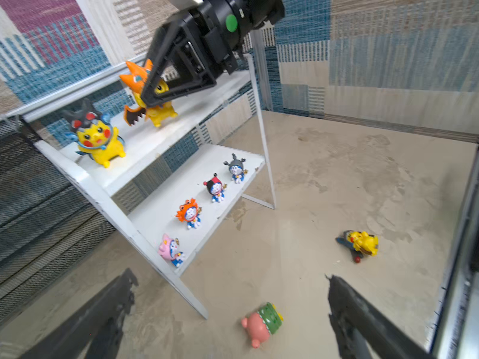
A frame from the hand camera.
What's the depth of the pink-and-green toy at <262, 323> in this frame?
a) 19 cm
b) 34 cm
b)
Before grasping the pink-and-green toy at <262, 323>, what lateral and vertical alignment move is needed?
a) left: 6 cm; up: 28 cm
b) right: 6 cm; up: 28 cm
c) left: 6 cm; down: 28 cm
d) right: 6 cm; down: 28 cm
d)
